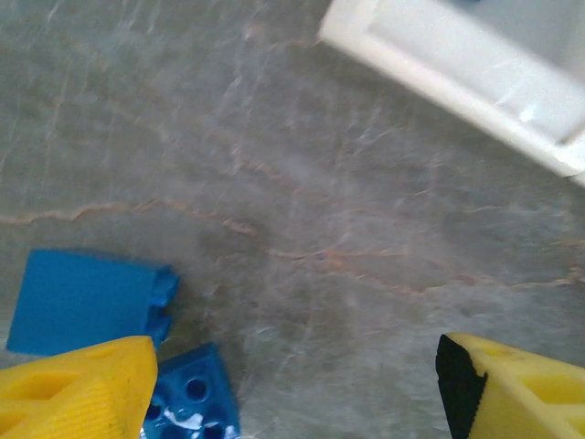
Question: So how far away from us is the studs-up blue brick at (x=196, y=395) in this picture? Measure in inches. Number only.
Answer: 4.9

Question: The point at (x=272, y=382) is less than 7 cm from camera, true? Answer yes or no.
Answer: no

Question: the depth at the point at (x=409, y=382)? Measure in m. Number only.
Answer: 0.158

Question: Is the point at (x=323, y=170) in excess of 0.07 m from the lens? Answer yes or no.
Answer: yes

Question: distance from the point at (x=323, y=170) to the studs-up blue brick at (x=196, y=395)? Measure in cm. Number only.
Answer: 10.2

